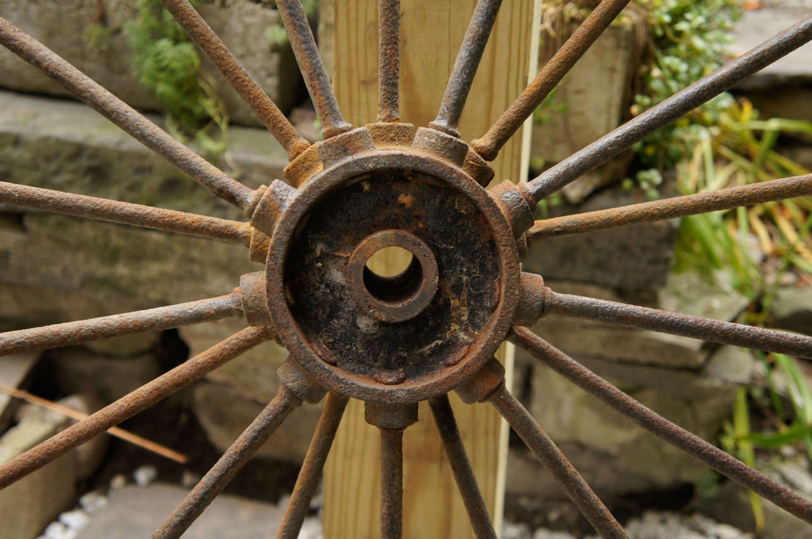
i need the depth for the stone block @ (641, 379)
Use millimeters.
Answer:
898 millimeters
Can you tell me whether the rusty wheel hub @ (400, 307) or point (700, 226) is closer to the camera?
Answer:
The rusty wheel hub @ (400, 307)
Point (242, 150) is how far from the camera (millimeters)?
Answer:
836 millimeters
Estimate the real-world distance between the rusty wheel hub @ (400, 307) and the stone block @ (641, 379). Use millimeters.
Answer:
497 millimeters
